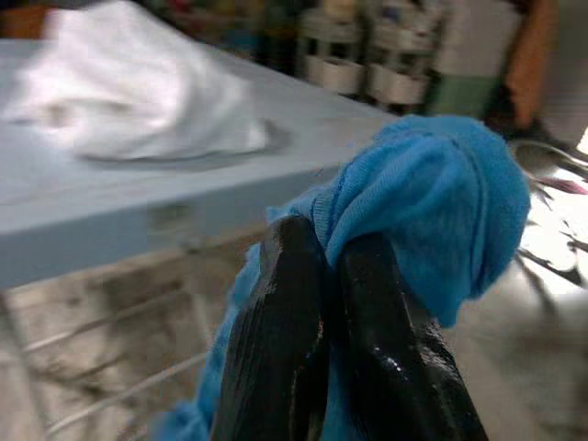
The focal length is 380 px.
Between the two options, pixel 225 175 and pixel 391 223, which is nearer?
pixel 391 223

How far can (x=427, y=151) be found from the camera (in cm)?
8.0

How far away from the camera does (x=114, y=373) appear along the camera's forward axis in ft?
2.969

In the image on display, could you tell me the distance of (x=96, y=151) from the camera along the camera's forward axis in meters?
0.311

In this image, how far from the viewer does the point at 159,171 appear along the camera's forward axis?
12.93 inches

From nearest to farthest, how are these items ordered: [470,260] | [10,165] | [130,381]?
[470,260] → [10,165] → [130,381]

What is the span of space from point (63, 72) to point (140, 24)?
0.090 metres

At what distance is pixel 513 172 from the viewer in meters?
0.086

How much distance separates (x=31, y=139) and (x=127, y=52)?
0.395 ft

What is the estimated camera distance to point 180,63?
350mm

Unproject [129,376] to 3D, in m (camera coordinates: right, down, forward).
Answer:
(-0.408, 0.381, 0.904)

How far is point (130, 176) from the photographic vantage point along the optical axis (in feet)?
1.027

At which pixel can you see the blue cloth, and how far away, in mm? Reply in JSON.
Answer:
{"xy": [433, 201], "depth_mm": 82}

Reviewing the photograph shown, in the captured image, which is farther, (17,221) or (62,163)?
(62,163)

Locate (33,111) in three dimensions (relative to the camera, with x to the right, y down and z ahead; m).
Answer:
(-0.258, -0.106, 0.363)

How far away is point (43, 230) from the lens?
0.252 meters

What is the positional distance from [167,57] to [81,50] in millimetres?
81

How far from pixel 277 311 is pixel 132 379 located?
39.13 inches
